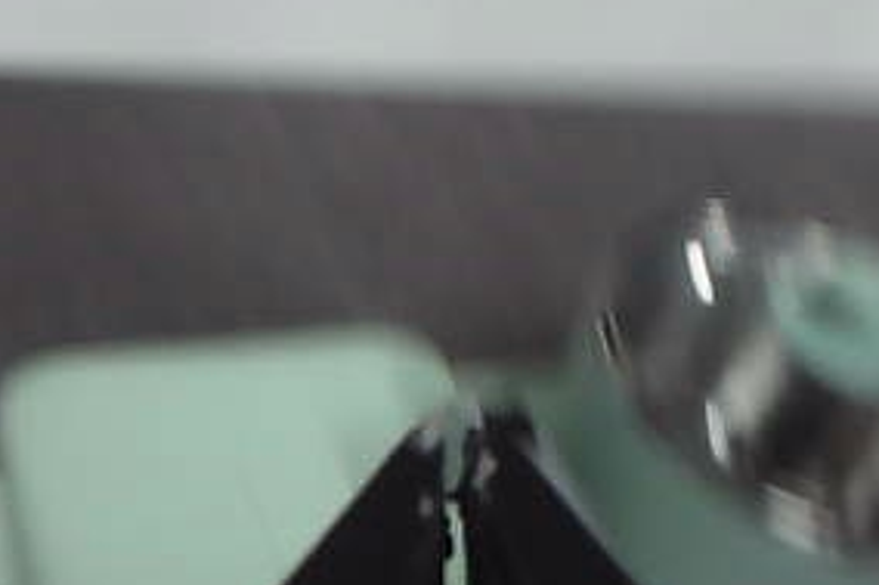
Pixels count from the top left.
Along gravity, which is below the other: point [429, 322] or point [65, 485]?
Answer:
point [429, 322]
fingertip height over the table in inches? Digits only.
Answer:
13.2
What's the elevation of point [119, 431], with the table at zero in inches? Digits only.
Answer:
3.4
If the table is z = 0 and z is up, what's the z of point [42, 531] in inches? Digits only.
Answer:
3.3
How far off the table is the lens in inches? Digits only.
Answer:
16.6
